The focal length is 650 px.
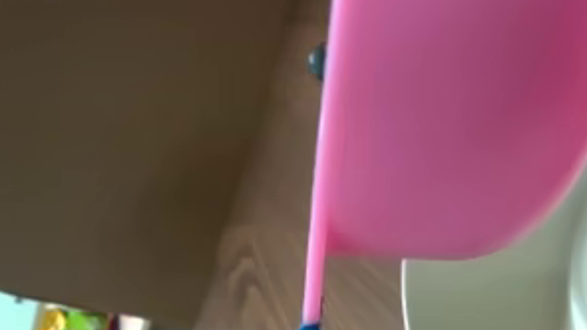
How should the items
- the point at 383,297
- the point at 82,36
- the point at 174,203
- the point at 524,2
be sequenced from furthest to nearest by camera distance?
the point at 174,203 → the point at 82,36 → the point at 383,297 → the point at 524,2

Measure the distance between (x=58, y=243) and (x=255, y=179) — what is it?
1.021 feet

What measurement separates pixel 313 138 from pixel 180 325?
47.3 cm

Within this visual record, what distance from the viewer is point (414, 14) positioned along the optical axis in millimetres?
78

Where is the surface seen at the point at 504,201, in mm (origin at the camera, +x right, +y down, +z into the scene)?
(29, 5, 89)

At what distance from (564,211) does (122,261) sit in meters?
0.811

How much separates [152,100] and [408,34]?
873mm

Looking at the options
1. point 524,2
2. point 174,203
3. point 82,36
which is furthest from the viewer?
point 174,203

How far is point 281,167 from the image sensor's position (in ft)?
2.634

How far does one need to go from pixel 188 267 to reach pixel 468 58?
3.154 feet

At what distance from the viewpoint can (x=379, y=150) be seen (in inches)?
3.25

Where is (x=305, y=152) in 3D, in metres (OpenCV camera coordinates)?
(0.014, -0.013, 0.728)

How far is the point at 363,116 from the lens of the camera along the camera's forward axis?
0.081 m

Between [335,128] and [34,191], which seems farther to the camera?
[34,191]

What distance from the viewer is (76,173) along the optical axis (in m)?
0.924

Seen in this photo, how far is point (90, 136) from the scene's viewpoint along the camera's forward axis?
0.913 meters

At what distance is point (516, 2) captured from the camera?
0.260 feet

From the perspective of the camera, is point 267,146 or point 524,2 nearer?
point 524,2

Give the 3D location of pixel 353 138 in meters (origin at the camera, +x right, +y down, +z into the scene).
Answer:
(0.008, -0.003, 0.081)

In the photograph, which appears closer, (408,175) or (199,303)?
(408,175)

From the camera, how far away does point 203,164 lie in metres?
0.966

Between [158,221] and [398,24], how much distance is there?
927 millimetres

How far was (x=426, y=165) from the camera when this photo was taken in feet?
0.276
